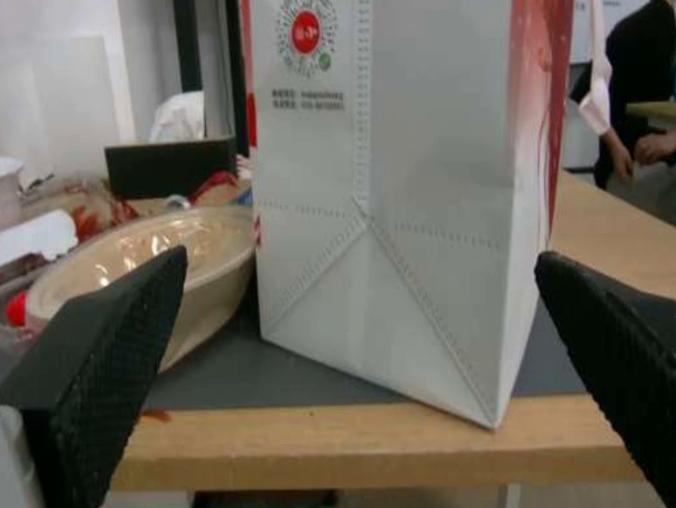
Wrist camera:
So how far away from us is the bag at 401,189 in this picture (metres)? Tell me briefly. I'd say 0.250m.
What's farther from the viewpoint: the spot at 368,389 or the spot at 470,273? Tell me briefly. The spot at 368,389 is deeper.
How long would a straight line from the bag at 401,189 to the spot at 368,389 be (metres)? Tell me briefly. Roughly 0.105m in a straight line.
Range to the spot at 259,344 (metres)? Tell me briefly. The spot at 259,344 sits about 0.337m away.
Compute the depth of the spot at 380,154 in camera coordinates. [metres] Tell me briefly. I'd estimate 0.253m.
